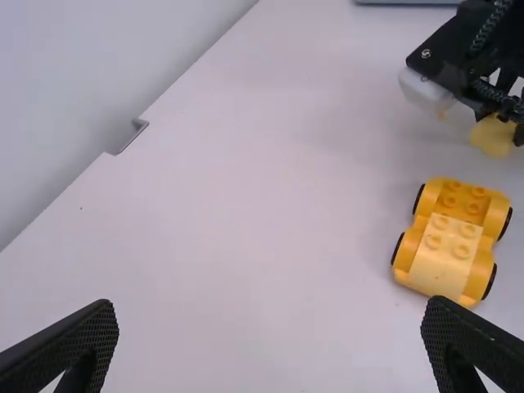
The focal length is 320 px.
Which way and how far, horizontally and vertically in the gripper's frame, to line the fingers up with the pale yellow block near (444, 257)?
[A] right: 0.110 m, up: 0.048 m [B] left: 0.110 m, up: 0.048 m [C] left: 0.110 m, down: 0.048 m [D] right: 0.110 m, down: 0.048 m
D
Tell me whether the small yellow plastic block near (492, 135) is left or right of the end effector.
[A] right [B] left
A
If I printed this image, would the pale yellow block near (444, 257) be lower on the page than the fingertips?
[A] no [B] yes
A
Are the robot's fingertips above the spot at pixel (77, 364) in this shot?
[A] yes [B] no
A
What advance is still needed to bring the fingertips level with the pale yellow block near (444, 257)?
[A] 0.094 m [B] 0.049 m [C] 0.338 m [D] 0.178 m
A
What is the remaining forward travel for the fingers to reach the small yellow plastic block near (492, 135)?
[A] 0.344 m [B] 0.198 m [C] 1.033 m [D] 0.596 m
B
